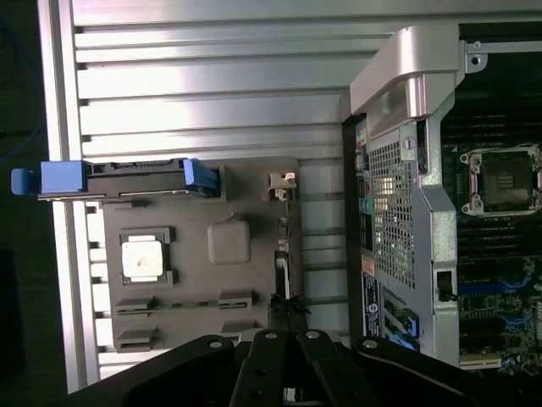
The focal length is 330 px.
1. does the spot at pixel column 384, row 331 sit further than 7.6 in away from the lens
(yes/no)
yes
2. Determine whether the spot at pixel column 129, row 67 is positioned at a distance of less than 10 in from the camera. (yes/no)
no
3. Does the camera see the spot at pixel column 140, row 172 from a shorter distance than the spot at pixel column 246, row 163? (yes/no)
yes
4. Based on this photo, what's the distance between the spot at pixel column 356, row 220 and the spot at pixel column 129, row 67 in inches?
Just about 12.0 in.
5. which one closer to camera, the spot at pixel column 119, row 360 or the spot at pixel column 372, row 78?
The spot at pixel column 372, row 78 is the nearer one.
